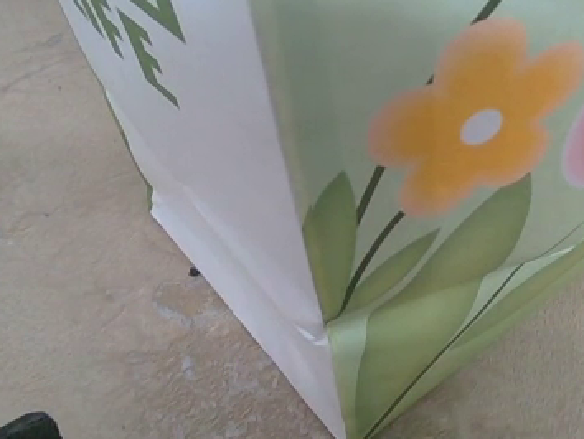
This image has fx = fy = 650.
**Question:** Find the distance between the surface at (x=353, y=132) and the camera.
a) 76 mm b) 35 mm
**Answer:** a

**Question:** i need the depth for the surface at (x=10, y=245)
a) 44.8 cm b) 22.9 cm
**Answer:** b

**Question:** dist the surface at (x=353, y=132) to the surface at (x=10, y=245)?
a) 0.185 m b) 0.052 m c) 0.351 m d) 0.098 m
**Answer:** a

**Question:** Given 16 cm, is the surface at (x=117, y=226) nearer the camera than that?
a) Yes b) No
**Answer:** b

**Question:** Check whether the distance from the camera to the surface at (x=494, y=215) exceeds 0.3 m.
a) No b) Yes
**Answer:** a

